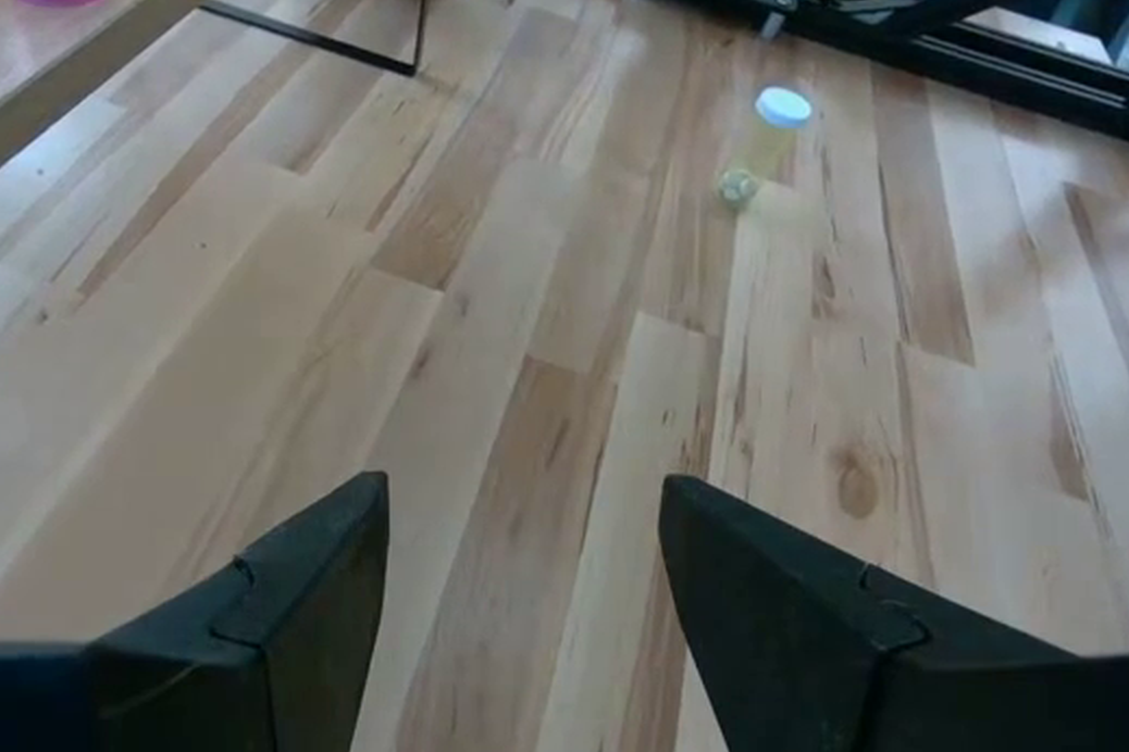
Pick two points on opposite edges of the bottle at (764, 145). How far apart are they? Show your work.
Actual span ≈ 6.4 cm
Edges: (735, 204), (792, 91)
Span in pixels = √((792 - 735)² + (204 - 91)²) = 127 px
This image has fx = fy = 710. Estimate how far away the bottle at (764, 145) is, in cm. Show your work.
Distance from the camera = focal length × actual span / span in pixels = 710 × 6.4 / 127 = 35.8 cm
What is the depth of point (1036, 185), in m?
0.47
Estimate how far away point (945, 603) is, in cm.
6.8
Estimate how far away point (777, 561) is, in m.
0.08
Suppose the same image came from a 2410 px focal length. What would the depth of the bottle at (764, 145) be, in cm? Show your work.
Distance from the camera = focal length × actual span / span in pixels = 2410 × 6.4 / 127 = 121.4 cm
